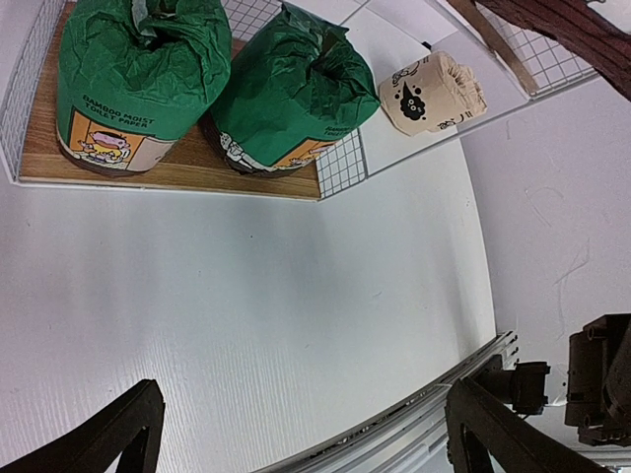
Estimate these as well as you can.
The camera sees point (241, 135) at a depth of 0.250 metres.
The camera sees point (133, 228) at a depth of 0.244 metres.
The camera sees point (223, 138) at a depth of 0.263 metres.
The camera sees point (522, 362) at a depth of 0.599 metres.
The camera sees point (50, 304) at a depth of 0.191 metres.
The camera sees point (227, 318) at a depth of 0.278 metres.
